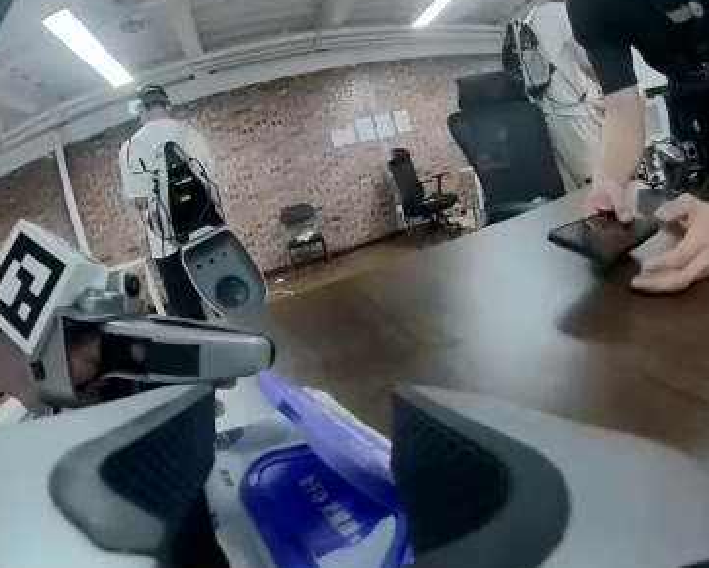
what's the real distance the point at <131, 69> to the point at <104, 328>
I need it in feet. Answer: about 13 ft
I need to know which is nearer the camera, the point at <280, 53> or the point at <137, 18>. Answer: the point at <137, 18>
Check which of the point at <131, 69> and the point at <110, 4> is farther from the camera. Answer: the point at <131, 69>
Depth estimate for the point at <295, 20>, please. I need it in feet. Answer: about 8 ft
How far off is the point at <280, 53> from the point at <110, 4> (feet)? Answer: about 6 ft
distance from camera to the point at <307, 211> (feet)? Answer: about 11 ft
